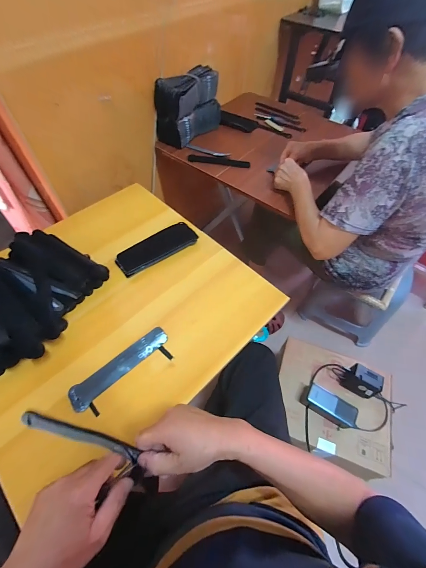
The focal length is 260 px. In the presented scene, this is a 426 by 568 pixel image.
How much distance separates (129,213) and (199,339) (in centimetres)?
43.6

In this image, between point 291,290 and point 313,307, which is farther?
point 291,290

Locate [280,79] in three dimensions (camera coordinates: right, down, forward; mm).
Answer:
(327, -995, 1271)

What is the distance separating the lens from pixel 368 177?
1.674 feet

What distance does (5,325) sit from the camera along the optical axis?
469mm

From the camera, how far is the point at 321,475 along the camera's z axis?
32.7 cm

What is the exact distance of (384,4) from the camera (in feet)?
1.50

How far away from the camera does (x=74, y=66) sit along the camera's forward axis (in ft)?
2.05

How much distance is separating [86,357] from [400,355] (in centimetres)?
146.2

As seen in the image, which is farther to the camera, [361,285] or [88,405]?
[361,285]

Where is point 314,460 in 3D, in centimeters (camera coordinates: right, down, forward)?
(13.2, 22.8, 33.8)

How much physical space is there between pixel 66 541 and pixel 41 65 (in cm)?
83.8

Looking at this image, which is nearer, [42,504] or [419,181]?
[42,504]

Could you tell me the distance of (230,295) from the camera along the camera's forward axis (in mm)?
618

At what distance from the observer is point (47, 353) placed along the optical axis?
513 millimetres

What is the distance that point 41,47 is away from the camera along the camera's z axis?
55.8cm

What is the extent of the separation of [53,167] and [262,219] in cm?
64.1

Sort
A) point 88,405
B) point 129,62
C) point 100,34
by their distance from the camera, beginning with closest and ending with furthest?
point 88,405 → point 100,34 → point 129,62

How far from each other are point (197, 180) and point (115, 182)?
0.36 m

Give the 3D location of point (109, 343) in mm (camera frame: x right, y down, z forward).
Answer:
(-212, 122, 534)

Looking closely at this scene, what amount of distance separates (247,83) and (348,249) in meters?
0.91

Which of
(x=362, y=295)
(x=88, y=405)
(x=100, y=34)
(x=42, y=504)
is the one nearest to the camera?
(x=42, y=504)

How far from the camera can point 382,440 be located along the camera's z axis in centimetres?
68.4
